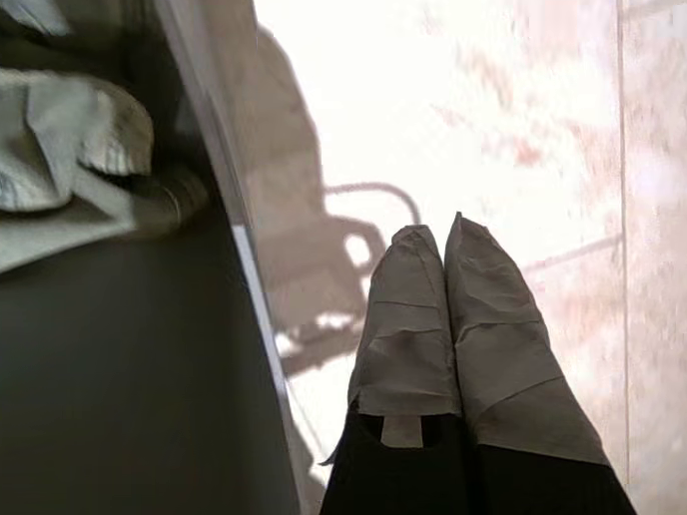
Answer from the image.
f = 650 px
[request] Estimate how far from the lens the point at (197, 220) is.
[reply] Maybe 0.432 metres.
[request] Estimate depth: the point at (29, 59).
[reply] Close to 0.361 metres.
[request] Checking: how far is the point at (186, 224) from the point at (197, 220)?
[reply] Straight line: 0.008 metres.
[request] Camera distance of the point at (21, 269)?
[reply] The depth is 0.417 metres.
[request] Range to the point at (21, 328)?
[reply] I'd say 0.375 metres.
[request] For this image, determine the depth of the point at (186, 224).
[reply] Approximately 0.428 metres.
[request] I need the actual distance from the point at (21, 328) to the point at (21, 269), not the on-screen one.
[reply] It's about 0.057 metres.
